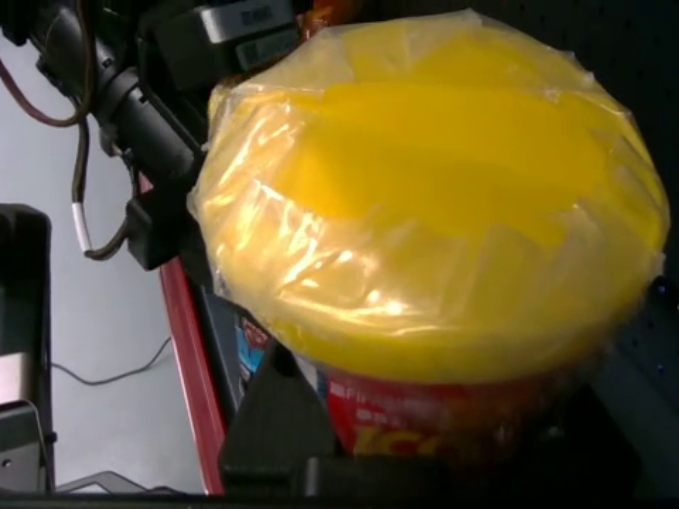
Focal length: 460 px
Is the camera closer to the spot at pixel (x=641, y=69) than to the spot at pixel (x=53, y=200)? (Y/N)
Y.
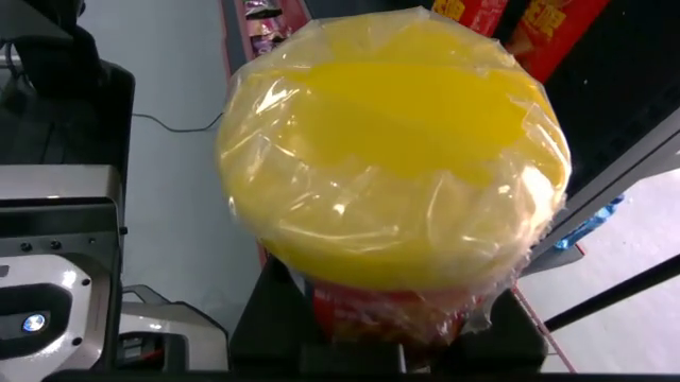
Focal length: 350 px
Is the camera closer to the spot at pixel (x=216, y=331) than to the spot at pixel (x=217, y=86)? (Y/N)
Y.
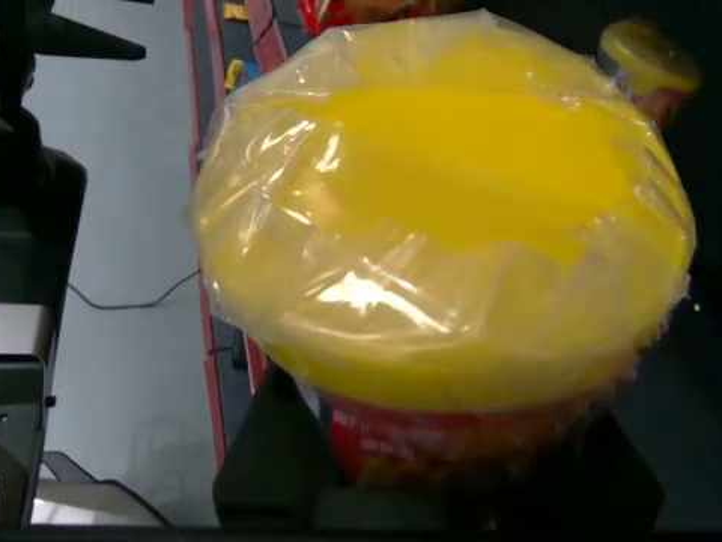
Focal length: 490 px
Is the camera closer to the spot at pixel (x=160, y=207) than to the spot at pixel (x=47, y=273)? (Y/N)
N.
